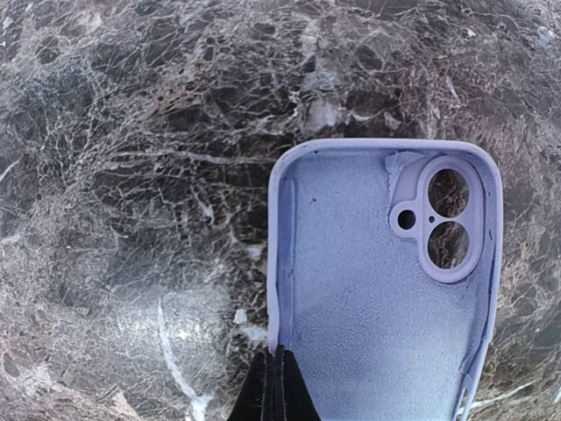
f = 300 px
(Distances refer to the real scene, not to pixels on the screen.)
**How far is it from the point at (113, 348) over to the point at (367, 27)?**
16.4 centimetres

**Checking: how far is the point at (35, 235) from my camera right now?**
10.6 centimetres

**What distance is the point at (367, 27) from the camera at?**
9.4 centimetres

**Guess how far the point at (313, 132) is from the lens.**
9.7 centimetres

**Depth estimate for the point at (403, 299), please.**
9.5 centimetres

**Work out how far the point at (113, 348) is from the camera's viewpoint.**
10.6 centimetres

